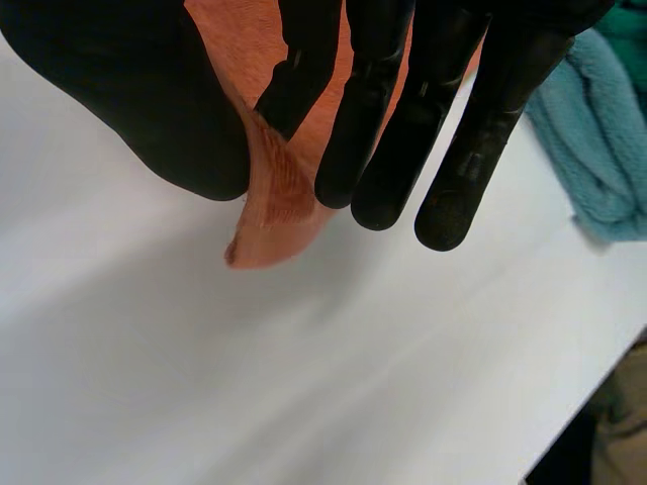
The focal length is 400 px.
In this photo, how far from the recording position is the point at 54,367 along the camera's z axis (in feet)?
0.64

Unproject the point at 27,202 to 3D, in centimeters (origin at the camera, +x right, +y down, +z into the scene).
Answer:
(-14.6, -1.8, 19.7)

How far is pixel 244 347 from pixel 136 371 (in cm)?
5.6

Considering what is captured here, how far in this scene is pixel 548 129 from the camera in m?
0.34

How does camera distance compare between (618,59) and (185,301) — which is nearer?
(185,301)

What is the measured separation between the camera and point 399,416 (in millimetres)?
259

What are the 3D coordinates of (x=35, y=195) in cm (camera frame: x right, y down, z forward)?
(-14.3, -2.2, 19.8)

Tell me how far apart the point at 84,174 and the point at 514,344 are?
1.021 feet

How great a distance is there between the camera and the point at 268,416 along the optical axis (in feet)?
0.75

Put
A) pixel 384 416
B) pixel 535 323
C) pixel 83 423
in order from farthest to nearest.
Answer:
1. pixel 535 323
2. pixel 384 416
3. pixel 83 423

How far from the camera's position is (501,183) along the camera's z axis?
12.82 inches

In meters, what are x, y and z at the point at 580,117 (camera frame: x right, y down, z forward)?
(0.203, -0.095, 0.308)

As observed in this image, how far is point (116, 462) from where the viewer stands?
0.651 ft

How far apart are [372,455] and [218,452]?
0.10 metres

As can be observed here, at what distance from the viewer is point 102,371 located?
7.89 inches

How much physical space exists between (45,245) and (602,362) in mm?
422

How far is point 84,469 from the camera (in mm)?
193

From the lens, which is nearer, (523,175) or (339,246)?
(339,246)

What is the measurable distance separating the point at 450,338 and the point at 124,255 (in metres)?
0.22

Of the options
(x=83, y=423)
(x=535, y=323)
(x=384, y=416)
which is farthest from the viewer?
(x=535, y=323)

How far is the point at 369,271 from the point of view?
10.52 inches

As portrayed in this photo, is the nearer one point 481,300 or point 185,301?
point 185,301

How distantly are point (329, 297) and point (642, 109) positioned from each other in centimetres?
27.0
